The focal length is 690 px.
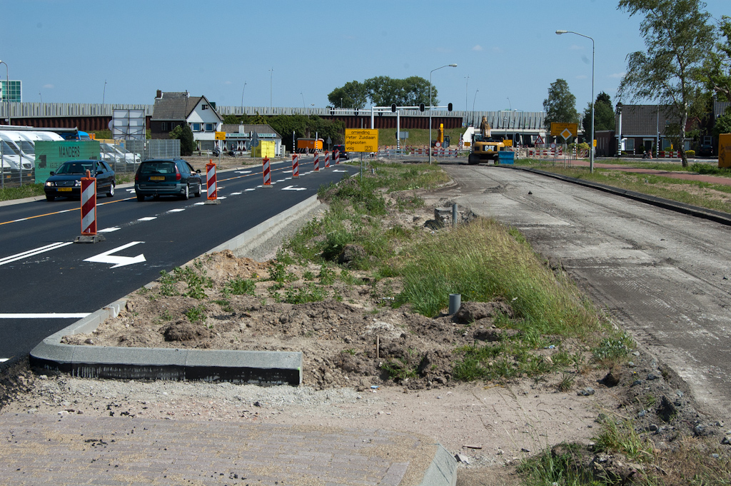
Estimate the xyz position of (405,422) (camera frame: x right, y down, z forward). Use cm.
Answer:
(31, 140, 541)

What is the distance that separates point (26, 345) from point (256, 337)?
2407mm

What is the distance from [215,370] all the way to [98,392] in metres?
1.01

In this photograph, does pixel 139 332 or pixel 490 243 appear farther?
pixel 490 243

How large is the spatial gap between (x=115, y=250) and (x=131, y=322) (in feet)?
23.2

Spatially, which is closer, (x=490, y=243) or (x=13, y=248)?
(x=490, y=243)

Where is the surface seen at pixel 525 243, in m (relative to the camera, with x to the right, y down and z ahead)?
(3.39, 0.02, 14.59)

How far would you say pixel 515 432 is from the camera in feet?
17.1

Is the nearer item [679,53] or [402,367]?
[402,367]

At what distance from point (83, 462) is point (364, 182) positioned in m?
24.2

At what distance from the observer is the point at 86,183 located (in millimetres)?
15047

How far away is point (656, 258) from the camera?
13.8 meters

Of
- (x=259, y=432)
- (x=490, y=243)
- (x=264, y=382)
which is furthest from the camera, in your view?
(x=490, y=243)

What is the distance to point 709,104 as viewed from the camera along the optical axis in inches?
2125

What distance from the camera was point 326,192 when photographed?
2678 centimetres

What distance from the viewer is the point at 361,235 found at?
14258mm

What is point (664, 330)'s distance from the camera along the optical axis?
334 inches

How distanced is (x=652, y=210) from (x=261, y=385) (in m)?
20.7

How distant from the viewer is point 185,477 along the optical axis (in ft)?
13.9

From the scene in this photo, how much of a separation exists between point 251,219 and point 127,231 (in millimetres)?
4114

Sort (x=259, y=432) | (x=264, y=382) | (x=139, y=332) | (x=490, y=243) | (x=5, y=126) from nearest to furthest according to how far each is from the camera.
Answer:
1. (x=259, y=432)
2. (x=264, y=382)
3. (x=139, y=332)
4. (x=490, y=243)
5. (x=5, y=126)

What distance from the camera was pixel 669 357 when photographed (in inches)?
288

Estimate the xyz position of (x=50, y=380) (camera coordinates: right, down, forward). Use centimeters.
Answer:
(-284, 124, 622)
